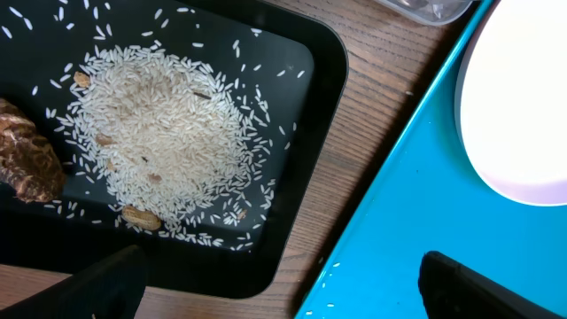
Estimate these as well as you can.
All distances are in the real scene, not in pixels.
Going straight from point (242,71) to point (468,63) covers 144 mm.
Going straight from point (200,171) to point (535,206) covers 282 mm.
Going straight from point (55,156) to point (414,249) covers 280 mm.
The depth of point (174,196) is 207 mm.
